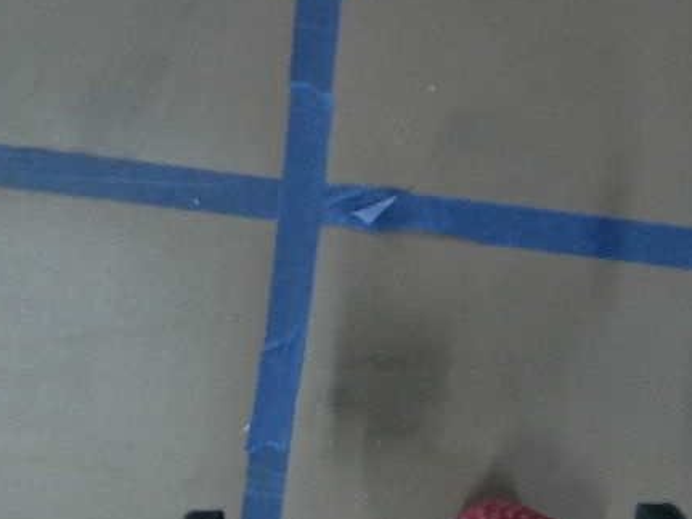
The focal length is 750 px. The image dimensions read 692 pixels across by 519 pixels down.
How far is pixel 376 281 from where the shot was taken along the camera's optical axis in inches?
6.98

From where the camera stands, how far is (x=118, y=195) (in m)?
0.176

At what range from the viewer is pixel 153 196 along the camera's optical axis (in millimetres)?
175

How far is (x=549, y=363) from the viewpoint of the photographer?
0.180 meters

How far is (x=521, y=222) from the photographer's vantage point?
17.4cm

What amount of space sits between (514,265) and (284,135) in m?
0.062

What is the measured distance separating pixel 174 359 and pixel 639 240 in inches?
4.52

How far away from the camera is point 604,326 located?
0.583 feet

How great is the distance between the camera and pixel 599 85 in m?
0.168

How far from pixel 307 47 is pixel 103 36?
0.150ft

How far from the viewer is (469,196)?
173mm

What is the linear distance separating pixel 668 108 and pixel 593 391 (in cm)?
6.9

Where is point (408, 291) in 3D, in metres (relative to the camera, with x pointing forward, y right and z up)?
(0.178, 0.015, -0.008)

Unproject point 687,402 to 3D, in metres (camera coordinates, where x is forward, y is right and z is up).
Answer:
(0.181, 0.084, -0.035)

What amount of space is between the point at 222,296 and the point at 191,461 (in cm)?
4.3

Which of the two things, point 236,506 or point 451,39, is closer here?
point 451,39

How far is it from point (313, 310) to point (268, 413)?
0.028m

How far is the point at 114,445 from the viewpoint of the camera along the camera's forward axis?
18.7 centimetres

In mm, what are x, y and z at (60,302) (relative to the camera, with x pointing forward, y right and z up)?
(180, -68, -10)
